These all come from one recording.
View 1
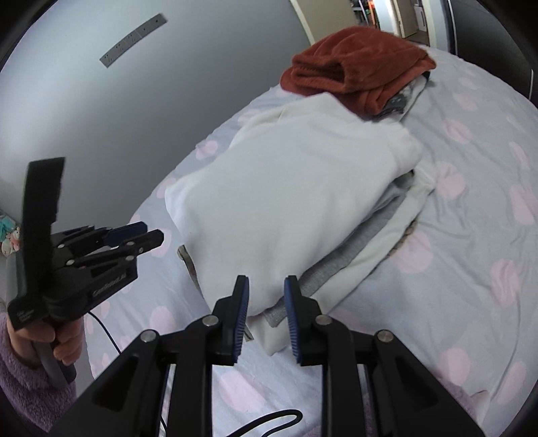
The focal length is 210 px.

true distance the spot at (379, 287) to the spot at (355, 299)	3 cm
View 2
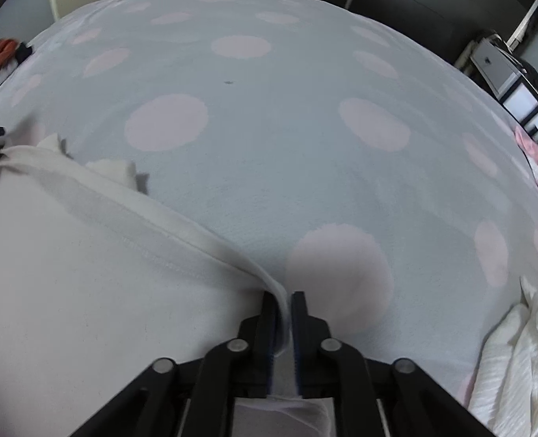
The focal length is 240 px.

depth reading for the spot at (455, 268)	15 cm
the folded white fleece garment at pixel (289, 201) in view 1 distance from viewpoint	18 cm
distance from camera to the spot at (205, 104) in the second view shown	18 cm
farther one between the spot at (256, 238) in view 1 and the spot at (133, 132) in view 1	the spot at (133, 132) in view 1
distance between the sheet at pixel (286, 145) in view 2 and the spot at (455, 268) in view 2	17 cm
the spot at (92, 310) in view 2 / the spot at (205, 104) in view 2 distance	17 cm
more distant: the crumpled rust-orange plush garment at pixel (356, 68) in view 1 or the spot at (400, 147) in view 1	the crumpled rust-orange plush garment at pixel (356, 68) in view 1
